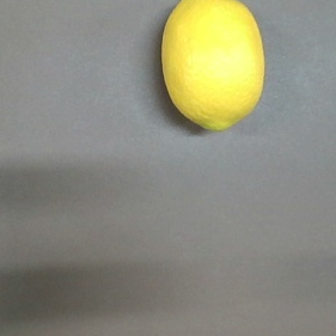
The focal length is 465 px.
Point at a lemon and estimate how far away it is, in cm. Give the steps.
Pixel: (213, 60)
Edge pixels: (160, 57), (265, 57)
Apparent size = 265 - 160 = 105 px
Real size ≈ 5.8 cm
Depth = focal length × real size / apparent size = 465 × 5.8 / 105 = 25.7 cm
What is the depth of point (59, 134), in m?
0.29
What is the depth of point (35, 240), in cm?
30.1
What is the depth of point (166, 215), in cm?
30.8
